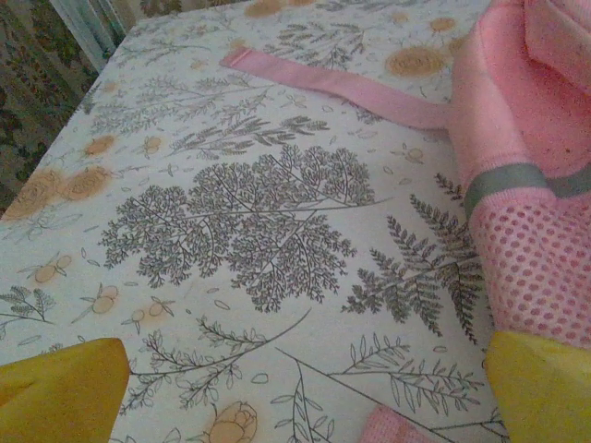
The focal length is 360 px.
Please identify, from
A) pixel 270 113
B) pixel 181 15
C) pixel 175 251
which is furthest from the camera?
pixel 181 15

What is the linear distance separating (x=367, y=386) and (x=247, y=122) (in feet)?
0.597

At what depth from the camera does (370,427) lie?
0.126 metres

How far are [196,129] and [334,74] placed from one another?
0.355ft

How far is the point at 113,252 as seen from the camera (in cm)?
19.8

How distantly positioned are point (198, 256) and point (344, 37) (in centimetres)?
21.8

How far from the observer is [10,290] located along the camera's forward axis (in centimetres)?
19.5

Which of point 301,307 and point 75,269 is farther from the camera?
point 75,269

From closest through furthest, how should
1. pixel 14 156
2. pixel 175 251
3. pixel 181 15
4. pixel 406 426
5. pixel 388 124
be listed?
pixel 406 426
pixel 175 251
pixel 388 124
pixel 14 156
pixel 181 15

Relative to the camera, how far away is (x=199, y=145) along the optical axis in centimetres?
24.1

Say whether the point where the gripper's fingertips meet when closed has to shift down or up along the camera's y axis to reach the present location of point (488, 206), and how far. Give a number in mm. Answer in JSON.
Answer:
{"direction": "up", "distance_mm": 40}

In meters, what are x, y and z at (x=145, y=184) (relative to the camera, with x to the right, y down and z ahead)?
(-0.097, -0.024, 0.227)

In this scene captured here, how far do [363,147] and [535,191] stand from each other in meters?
0.106

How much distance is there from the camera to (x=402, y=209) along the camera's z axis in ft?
0.594

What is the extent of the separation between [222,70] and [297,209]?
0.169 meters

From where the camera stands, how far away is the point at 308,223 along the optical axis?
18.6 cm

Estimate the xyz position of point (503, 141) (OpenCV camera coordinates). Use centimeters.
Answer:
(7.6, -3.0, 13.3)

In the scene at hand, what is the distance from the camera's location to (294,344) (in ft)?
0.491

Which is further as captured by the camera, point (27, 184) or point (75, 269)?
point (27, 184)

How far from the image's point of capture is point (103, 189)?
0.232 m

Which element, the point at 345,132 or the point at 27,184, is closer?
the point at 345,132

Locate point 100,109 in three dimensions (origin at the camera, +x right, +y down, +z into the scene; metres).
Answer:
(-0.164, -0.093, 0.294)

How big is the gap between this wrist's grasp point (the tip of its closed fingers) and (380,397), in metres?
0.057

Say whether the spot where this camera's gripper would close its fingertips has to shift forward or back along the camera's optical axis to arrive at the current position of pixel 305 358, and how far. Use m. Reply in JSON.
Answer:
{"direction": "forward", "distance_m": 0.052}

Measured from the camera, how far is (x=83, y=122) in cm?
28.6

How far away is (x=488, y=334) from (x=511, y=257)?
0.130 ft

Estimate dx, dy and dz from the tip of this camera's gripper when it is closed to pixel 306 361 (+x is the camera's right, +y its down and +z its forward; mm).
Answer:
(1, 22, 51)
